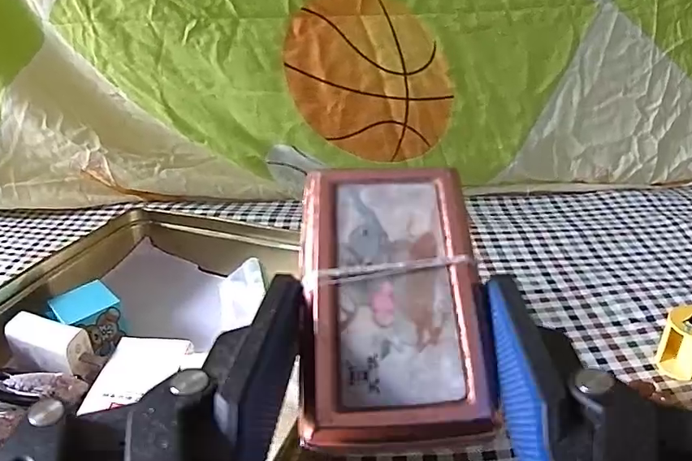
object width the metal tin @ (331, 421)	38 mm
lens-to-metal tin @ (331, 421) distance	92 mm
